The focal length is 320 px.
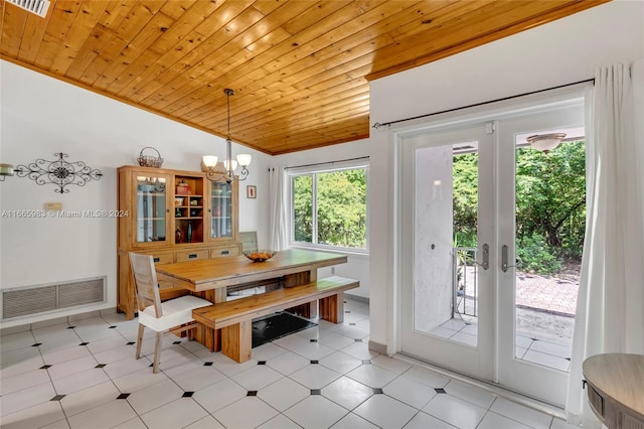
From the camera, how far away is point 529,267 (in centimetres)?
223

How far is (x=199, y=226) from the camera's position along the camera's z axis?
4648 mm

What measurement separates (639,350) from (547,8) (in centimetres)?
204

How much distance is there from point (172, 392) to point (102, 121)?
341 centimetres

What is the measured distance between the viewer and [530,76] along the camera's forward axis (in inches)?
82.7

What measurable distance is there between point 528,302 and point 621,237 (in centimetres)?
72

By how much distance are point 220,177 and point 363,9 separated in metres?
3.39

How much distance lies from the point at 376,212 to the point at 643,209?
1727mm

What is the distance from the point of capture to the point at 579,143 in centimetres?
204

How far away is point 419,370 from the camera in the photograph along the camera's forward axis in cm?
262

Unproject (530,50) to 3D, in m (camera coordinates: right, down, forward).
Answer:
(1.39, -1.09, 2.10)

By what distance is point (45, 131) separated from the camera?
3.58 meters

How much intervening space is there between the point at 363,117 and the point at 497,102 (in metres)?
1.83

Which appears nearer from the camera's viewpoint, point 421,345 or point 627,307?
point 627,307

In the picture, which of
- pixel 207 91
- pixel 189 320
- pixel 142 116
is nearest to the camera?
pixel 189 320

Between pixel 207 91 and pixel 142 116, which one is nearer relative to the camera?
pixel 207 91

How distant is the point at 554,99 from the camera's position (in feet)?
6.56

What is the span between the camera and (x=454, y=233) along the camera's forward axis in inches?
104

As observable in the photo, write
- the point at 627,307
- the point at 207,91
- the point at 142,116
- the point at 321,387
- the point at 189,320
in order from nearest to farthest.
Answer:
the point at 627,307
the point at 321,387
the point at 189,320
the point at 207,91
the point at 142,116

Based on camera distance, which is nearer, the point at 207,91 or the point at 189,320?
the point at 189,320

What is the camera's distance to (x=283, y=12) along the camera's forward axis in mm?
2178

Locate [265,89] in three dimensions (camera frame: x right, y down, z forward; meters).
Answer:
(-0.60, -1.33, 3.35)

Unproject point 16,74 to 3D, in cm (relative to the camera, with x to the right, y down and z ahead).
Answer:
(-328, -151, 339)
